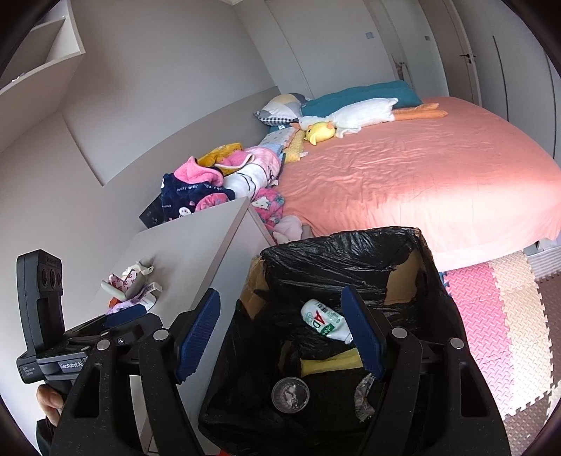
depth of the spot at (230, 407): 9.6 inches
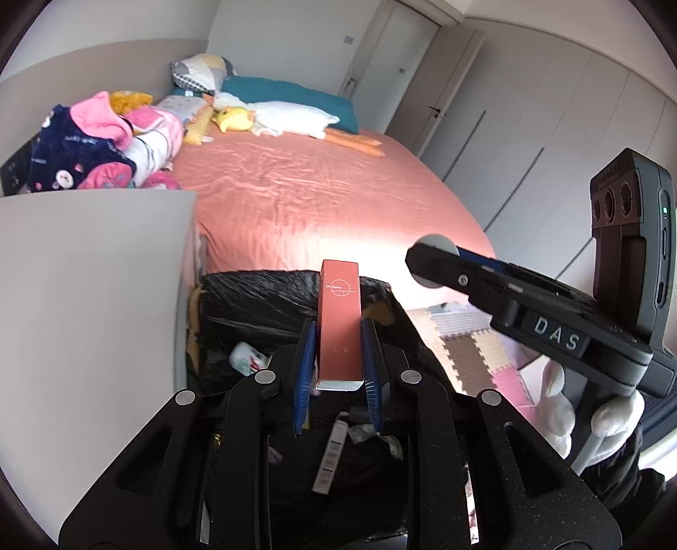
depth of the spot at (134, 351): 6.0 inches
